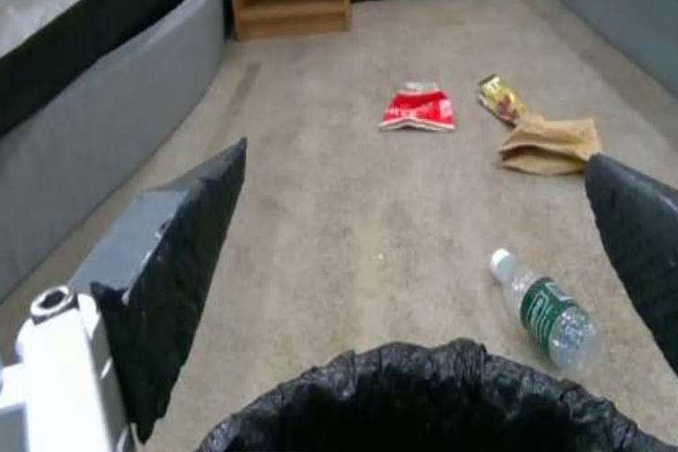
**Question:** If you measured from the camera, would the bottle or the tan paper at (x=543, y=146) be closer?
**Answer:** the bottle

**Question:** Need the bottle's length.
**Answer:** 17.1 cm

